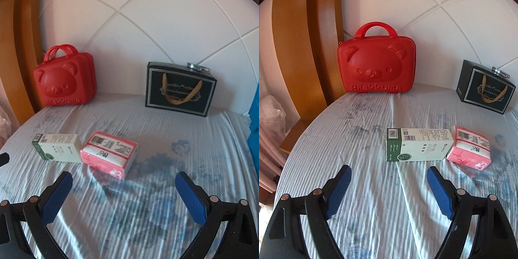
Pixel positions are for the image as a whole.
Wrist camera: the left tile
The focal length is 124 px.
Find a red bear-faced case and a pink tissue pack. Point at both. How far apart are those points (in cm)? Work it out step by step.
Red bear-faced case: at (65, 80), depth ≈ 42.3 cm
Pink tissue pack: at (109, 154), depth ≈ 25.7 cm
Gap across the image ≈ 33.3 cm
Depth gap = 42.3 - 25.7 = 16.6 cm
Total distance = √(gap across the image² + depth gap²) = √(33.3² + 16.6²) = 37.2 cm
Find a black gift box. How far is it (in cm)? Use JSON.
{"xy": [180, 91], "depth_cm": 41.3}
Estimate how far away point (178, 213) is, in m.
0.201
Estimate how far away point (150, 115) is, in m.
0.459
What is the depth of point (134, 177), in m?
0.275
